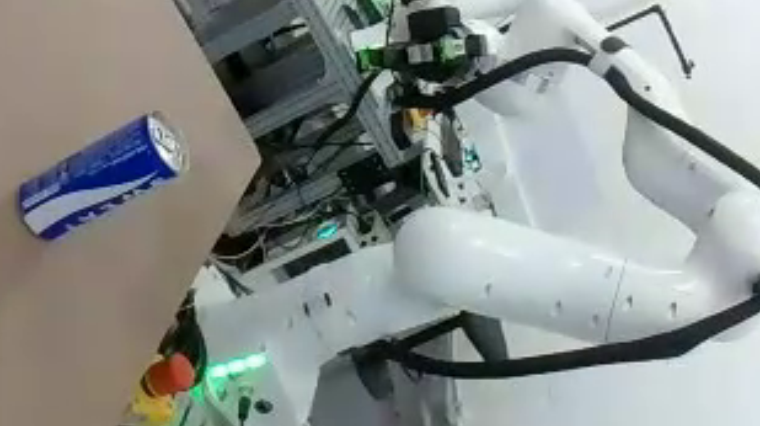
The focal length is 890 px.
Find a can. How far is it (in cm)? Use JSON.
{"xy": [97, 178], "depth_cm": 64.2}
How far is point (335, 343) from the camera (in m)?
1.07
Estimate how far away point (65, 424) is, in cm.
63.7
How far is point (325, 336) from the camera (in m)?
1.06
